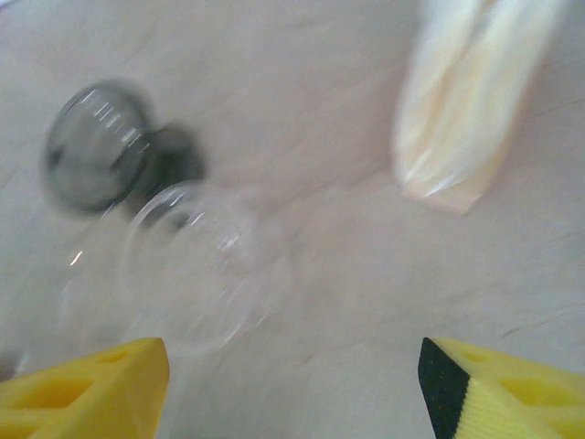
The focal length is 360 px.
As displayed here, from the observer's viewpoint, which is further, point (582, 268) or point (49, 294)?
point (49, 294)

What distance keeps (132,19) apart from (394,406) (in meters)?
0.45

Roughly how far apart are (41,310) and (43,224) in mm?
92

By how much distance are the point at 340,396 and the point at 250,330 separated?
85 mm

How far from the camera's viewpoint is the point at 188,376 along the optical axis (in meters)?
0.30

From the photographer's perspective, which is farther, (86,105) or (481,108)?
(86,105)

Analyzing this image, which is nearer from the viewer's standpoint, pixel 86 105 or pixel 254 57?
pixel 86 105

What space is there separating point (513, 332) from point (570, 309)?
3.6cm

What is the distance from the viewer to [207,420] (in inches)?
11.54

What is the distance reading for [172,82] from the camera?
0.36 meters

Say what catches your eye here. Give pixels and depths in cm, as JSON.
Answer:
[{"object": "filters", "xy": [466, 101], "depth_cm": 18.6}]

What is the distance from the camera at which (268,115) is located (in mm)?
315

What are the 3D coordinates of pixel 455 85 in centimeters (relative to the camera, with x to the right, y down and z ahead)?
(8.6, -7.0, 18.4)

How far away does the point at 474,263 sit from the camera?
0.800 ft

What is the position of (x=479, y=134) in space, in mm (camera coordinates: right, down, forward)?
(107, -48, 200)

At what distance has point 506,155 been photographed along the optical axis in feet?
0.81

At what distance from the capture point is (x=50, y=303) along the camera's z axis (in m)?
0.37

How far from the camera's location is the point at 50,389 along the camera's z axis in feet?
0.23
